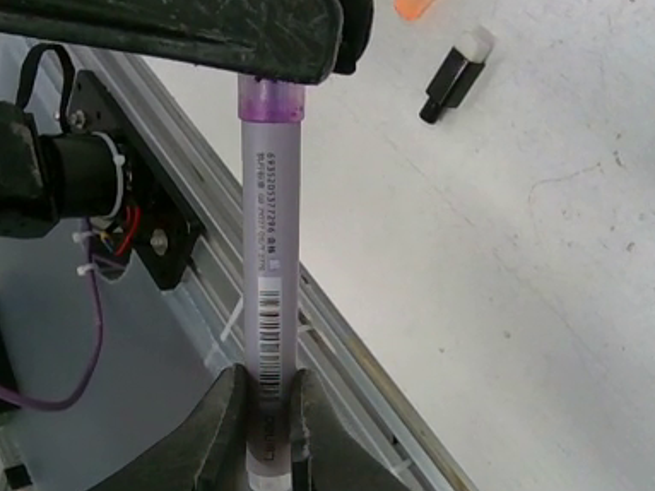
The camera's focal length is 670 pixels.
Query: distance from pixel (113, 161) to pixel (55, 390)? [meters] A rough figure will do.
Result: roughly 0.32 meters
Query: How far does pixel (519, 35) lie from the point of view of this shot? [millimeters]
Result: roughly 285 millimeters
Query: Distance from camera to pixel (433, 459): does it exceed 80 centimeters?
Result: no
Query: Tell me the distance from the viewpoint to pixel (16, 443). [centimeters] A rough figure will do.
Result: roughly 81 centimeters
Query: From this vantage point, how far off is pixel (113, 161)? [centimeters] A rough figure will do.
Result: roughly 49 centimeters
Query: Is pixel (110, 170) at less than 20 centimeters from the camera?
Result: no
